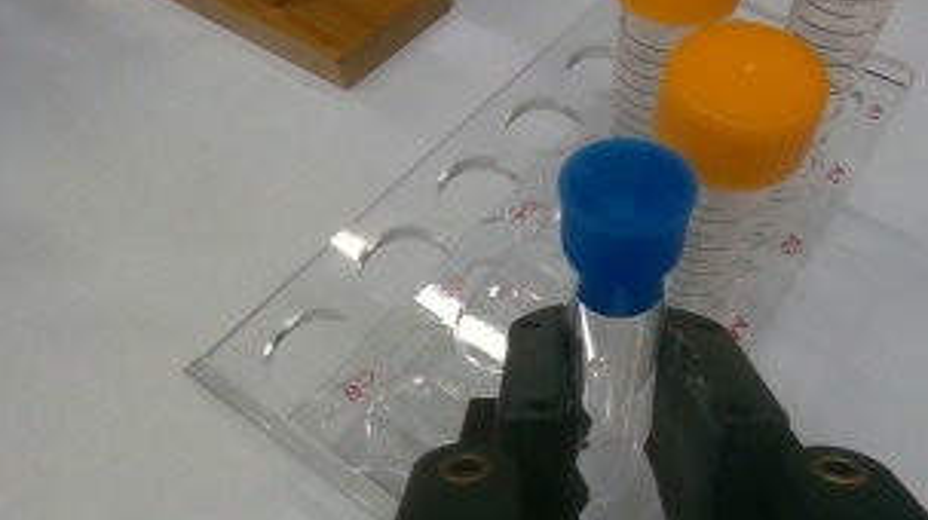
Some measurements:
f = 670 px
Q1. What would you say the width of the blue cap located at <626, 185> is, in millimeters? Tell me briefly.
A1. The span of the blue cap located at <626, 185> from edge to edge is 12 mm.

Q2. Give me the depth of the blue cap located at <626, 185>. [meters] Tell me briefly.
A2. Looking through the camera, the blue cap located at <626, 185> is about 0.064 m away.

